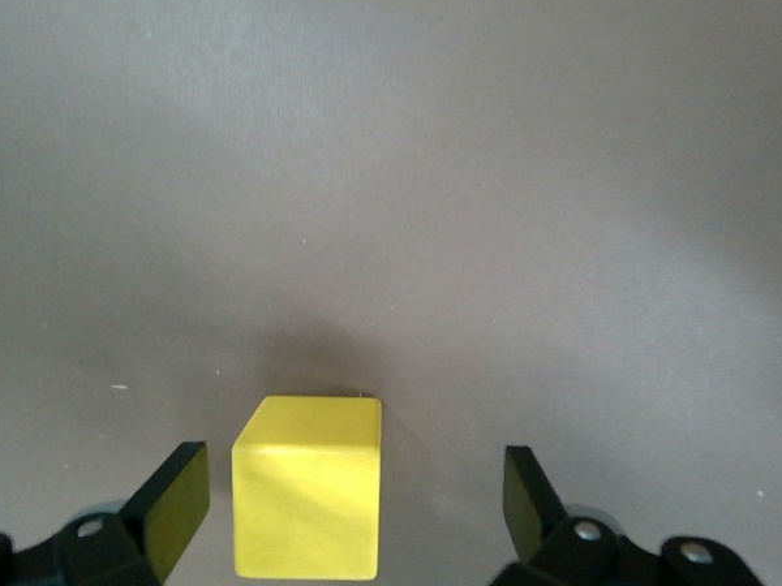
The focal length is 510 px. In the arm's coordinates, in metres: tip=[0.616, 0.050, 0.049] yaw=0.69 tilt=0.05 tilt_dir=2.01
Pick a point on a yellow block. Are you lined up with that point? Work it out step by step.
Yellow block: pixel (306, 487)
Spot straight below the gripper: (361, 458)
Offset right in the picture ≈ -0.018 m
Offset up in the picture ≈ -0.009 m
Picture right, in the arm's axes = (cos(yaw), sin(yaw)) = (cos(0.69), sin(0.69)) = (0.771, 0.637)
Picture up, in the arm's axes = (-sin(yaw), cos(yaw)) = (-0.637, 0.771)
Move = offset right × picture right + offset up × picture up = -0.018 × (0.771, 0.637) + (-0.009) × (-0.637, 0.771) = (-0.008, -0.018) m
Target = tip + move = (0.616, 0.050) + (-0.008, -0.018) = (0.608, 0.032) m
Length of the move = √((-0.008)² + (-0.018)²) = 0.01970 m
Lined up (within 0.02 m)? 0.01970 < 0.02, so yes
